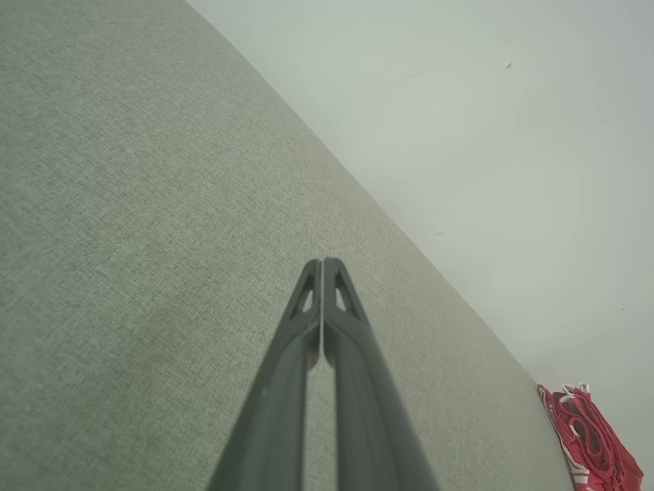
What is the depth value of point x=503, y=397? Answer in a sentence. The camera sees point x=503, y=397 at a depth of 39.6 cm.
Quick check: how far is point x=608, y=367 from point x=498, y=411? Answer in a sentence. The actual distance between point x=608, y=367 and point x=498, y=411 is close to 65.3 cm.
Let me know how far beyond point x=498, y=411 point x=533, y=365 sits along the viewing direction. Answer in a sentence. How much farther point x=533, y=365 is than point x=498, y=411 from the camera: 44.5 cm.
